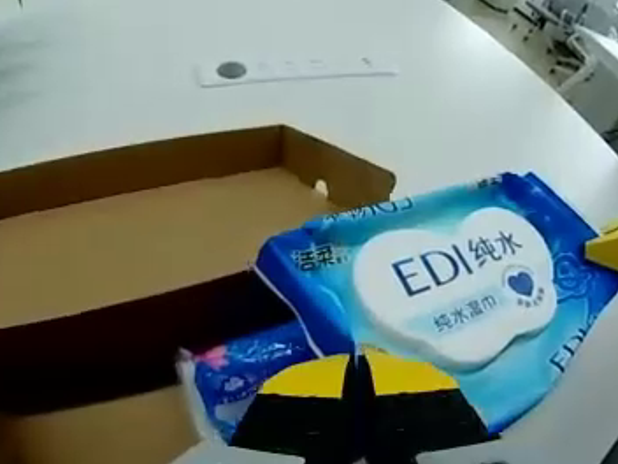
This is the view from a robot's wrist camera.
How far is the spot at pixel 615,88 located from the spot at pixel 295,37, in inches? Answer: 104.2in
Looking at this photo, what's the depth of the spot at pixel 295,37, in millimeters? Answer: 530mm
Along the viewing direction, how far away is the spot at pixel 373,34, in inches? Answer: 23.5in
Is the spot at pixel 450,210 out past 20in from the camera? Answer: No
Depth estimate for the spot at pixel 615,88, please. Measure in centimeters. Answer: 183.7cm
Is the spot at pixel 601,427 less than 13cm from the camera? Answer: No
